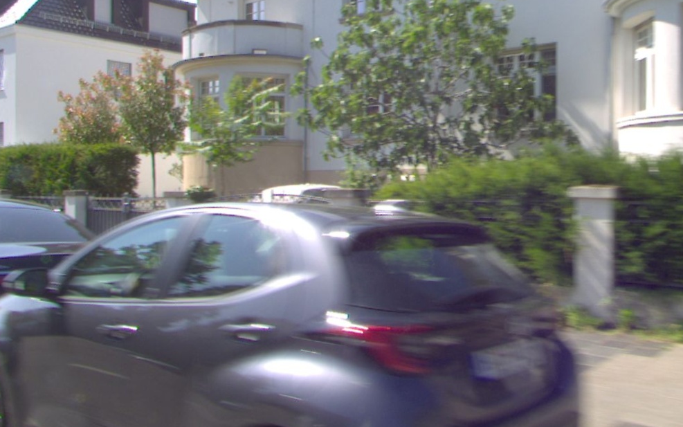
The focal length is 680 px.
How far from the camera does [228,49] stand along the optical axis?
1987cm

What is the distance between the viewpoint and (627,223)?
6.51 metres

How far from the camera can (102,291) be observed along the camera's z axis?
4.17 m

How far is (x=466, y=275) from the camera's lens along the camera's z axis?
3.68 metres

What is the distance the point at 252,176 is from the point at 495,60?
328 inches

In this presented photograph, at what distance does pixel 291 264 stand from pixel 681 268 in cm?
479

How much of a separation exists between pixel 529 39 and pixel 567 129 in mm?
2261

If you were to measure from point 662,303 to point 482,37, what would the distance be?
7.74 metres

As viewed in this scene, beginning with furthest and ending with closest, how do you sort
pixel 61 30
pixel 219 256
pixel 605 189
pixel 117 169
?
pixel 61 30 → pixel 117 169 → pixel 605 189 → pixel 219 256

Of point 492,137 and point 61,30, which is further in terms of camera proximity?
point 61,30

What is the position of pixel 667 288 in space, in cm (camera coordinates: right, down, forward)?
(319, 72, 627)

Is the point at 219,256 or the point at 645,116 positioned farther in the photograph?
the point at 645,116

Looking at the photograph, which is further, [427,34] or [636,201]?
[427,34]

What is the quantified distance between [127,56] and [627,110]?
26.6 m

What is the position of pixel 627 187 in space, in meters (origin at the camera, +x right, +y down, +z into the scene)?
(2.93, -0.25, 6.59)

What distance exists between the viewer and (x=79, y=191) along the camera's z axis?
1428 centimetres

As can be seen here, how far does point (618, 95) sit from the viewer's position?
13312 millimetres

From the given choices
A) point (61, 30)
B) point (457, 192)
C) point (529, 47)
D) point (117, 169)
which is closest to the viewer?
point (457, 192)

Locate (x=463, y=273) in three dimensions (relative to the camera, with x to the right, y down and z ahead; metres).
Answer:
(0.70, 0.33, 3.82)

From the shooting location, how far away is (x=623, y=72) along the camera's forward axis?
12.9 meters

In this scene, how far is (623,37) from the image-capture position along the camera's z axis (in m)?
12.9

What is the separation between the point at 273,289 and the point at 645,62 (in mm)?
10718

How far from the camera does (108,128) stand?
1935 centimetres
